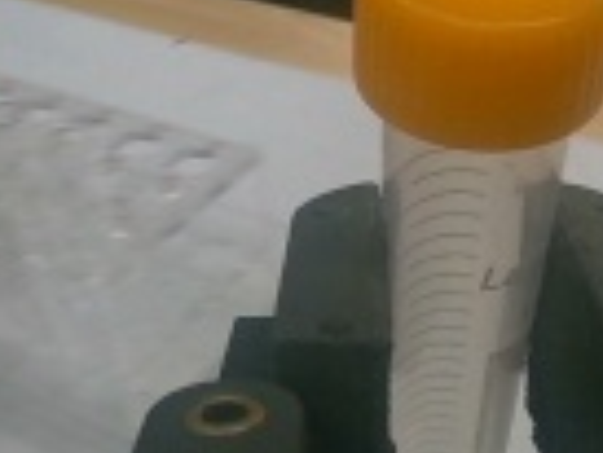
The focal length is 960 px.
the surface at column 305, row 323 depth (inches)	3.1
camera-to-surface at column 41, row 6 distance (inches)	24.0
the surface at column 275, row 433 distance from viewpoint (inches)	2.7
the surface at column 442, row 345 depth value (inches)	3.5
